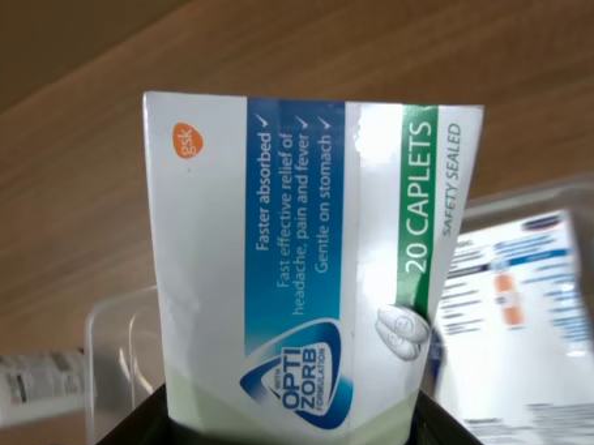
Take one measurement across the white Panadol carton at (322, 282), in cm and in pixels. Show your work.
Actual span ≈ 4.4 cm
Edges: (156, 275), (442, 288)
Span in pixels = sqrt((442 - 156)^2 + (288 - 275)^2) = 286 px
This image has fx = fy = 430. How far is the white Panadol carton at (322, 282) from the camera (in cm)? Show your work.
Depth = focal length * actual span / span in pixels = 430 * 4.4 / 286 = 6.6 cm
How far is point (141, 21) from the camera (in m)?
0.45
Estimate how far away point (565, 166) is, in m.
0.27
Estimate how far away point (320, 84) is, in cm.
35.8
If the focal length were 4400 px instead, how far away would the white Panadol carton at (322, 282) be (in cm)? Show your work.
Depth = focal length * actual span / span in pixels = 4400 * 4.4 / 286 = 67.7 cm
